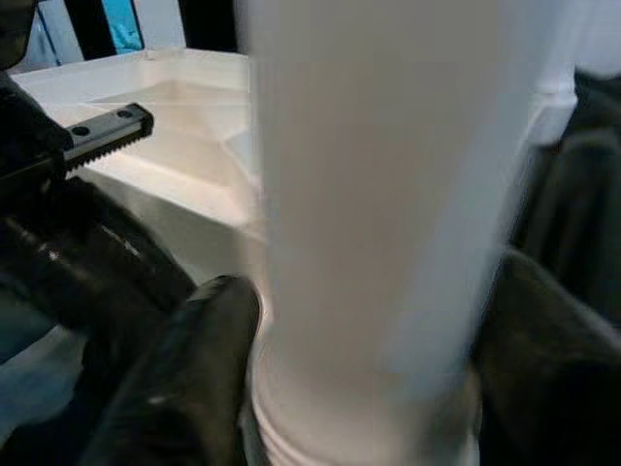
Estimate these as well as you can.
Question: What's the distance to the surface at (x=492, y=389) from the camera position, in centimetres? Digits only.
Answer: 6.4

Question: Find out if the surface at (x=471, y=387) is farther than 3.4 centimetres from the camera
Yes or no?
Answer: yes

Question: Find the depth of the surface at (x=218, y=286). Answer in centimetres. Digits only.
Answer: 8.4

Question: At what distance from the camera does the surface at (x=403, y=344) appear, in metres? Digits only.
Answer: 0.060

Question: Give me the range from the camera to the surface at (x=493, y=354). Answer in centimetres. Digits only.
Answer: 6.4

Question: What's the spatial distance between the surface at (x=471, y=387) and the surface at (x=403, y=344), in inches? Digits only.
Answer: 0.8

